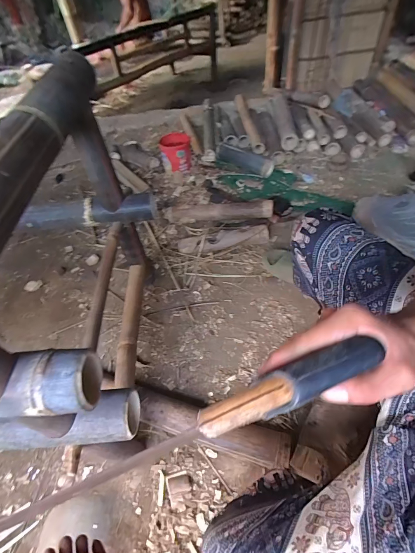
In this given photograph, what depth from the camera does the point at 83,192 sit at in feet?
4.369

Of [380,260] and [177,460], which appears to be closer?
[380,260]

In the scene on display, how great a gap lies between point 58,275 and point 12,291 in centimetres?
16.4

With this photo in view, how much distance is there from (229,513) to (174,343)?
45.8cm

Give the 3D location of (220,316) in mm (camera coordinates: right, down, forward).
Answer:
(38, 121, 877)

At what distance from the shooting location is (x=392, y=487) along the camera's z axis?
0.358 meters

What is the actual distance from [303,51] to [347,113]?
0.926 meters

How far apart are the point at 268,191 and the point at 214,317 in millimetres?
645

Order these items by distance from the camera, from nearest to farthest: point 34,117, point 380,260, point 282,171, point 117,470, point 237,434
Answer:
point 117,470, point 34,117, point 380,260, point 237,434, point 282,171

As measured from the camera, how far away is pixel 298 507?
40.3 centimetres

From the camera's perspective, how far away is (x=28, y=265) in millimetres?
1113

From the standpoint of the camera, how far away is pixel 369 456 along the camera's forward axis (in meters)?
0.379

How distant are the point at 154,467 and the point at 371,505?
44.8cm

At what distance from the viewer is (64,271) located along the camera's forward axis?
1073 millimetres

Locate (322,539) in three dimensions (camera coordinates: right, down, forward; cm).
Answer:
(13.9, 31.8, 34.9)

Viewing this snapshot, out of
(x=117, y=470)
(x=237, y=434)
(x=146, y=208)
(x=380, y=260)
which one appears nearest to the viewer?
(x=117, y=470)

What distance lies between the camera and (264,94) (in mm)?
1906

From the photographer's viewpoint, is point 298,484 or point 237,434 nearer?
point 298,484

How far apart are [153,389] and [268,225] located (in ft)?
2.300

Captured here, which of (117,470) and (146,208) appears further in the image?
(146,208)

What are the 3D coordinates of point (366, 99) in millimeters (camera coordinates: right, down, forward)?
(859, -950, 1687)

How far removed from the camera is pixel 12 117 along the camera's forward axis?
37.0cm

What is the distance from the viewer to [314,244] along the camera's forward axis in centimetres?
49.1
